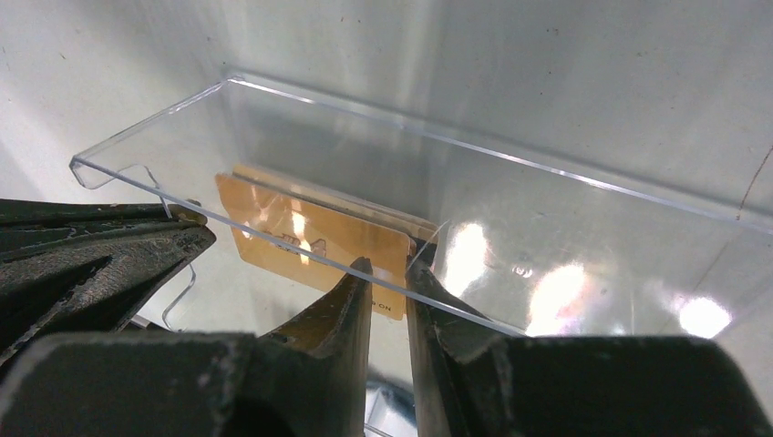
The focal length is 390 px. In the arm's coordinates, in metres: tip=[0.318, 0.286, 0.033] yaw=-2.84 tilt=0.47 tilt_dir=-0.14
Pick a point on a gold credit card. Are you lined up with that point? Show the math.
Gold credit card: pixel (317, 228)
Where the gripper would land: (388, 265)
Offset right in the picture ≈ -0.030 m
Offset up in the picture ≈ 0.009 m
Picture right, in the arm's axes = (cos(yaw), sin(yaw)) = (cos(-2.84), sin(-2.84)) = (-0.955, -0.297)
Picture up, in the arm's axes = (-sin(yaw), cos(yaw)) = (0.297, -0.955)
Move = offset right × picture right + offset up × picture up = -0.030 × (-0.955, -0.297) + 0.009 × (0.297, -0.955) = (0.031, 0.000) m
Target = tip + move = (0.318, 0.286) + (0.031, 0.000) = (0.349, 0.286) m
Distance to move = √(0.031² + 0.000²) = 0.031 m
Lined up (within 0.02 m)? 0.031 ≥ 0.02, so no
